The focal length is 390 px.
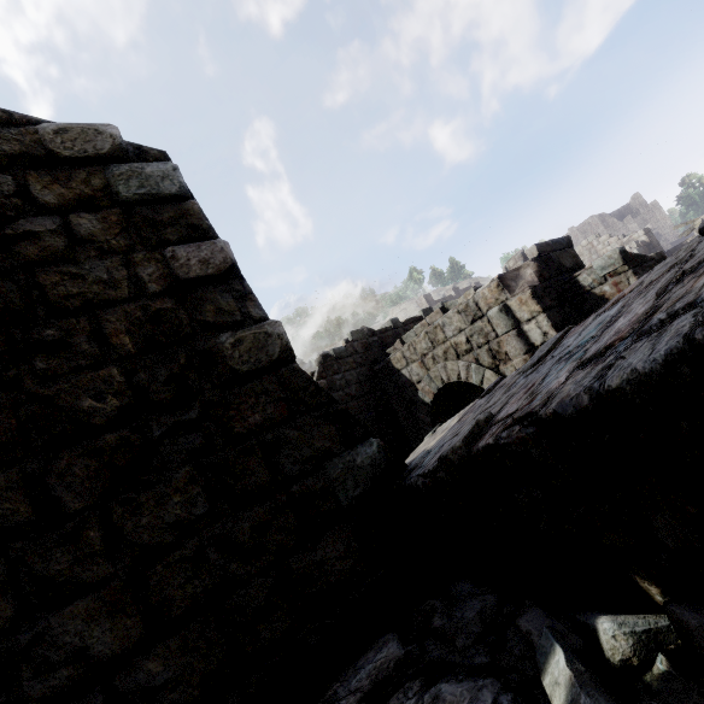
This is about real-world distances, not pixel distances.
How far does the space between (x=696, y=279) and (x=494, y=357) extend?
671cm

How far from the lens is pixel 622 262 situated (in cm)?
611

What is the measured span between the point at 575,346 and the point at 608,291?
5529 mm

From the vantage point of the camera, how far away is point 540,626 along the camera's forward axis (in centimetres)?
200

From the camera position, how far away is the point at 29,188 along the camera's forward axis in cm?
323

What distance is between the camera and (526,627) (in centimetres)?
209

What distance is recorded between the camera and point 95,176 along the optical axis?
138 inches

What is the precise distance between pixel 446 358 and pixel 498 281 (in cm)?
236

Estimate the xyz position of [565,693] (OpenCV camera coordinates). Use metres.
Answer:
(0.80, 1.27, 1.45)

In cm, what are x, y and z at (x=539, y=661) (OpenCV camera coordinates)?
(84, 138, 174)

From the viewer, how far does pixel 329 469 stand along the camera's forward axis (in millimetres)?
3328

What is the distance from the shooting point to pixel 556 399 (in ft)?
4.92

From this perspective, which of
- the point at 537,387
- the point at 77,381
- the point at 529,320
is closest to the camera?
the point at 537,387

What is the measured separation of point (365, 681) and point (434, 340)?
7236mm

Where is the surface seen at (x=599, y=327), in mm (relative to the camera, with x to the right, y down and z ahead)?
(1258, -126, 1929)

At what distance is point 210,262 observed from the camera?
3580mm

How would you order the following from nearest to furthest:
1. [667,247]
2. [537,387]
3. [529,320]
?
[537,387] → [529,320] → [667,247]

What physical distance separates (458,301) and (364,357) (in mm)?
3957

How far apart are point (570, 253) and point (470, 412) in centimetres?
594

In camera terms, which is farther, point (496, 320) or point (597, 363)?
point (496, 320)

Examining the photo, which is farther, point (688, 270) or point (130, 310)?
point (130, 310)

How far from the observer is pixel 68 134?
11.4 feet

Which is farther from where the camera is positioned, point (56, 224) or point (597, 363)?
point (56, 224)
